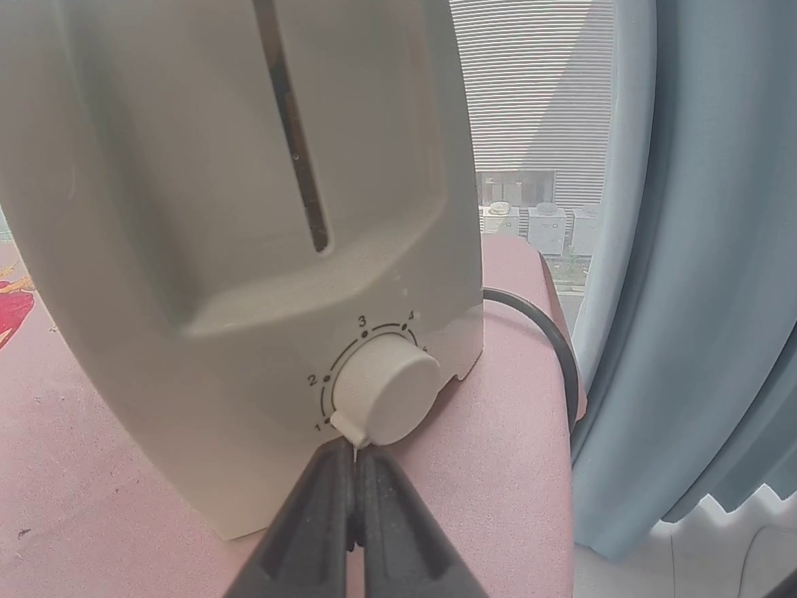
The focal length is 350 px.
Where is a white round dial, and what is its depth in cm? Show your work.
Pixel: (387, 385)
Opposite edges: (344, 434), (421, 349)
Apparent size = √((421 - 344)² + (434 - 349)²) = 115 px
Real size ≈ 2.9 cm
Distance = focal length × real size / apparent size = 350 × 2.9 / 115 = 8.8 cm
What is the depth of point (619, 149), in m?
0.294
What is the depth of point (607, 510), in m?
0.462
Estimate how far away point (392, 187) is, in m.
0.085
